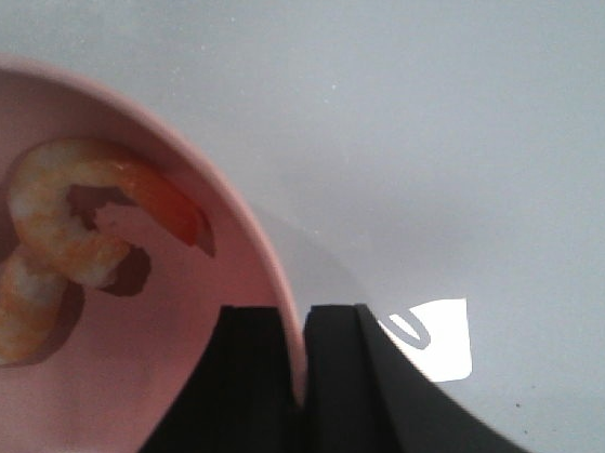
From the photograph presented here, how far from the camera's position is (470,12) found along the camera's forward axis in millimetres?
163

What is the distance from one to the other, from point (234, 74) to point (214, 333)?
0.293ft

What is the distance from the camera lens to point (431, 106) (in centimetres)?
16.6

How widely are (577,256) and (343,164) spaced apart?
0.080 m

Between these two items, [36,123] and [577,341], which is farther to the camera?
[577,341]

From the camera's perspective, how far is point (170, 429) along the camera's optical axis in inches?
2.90

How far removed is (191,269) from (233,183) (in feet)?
0.097

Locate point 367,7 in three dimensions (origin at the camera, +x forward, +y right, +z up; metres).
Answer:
(0.162, 0.020, 0.067)

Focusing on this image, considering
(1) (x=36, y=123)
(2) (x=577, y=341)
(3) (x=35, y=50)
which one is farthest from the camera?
(2) (x=577, y=341)

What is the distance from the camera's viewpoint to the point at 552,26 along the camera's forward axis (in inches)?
6.48

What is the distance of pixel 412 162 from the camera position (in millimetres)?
168

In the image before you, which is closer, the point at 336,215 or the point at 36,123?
the point at 36,123

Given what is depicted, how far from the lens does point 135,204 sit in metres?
0.153

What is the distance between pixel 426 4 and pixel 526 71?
0.037m

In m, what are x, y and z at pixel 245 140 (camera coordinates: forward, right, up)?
(0.163, -0.018, 0.027)

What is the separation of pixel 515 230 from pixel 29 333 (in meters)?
0.152

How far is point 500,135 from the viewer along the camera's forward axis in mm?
168

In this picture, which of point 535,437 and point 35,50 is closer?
point 35,50

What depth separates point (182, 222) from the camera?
0.485 feet

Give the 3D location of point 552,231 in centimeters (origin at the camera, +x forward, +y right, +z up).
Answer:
(17.3, 7.9, -0.2)

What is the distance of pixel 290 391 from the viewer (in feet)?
0.288

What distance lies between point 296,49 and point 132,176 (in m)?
0.063

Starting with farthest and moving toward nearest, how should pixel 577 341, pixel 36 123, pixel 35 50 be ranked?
pixel 577 341 → pixel 35 50 → pixel 36 123
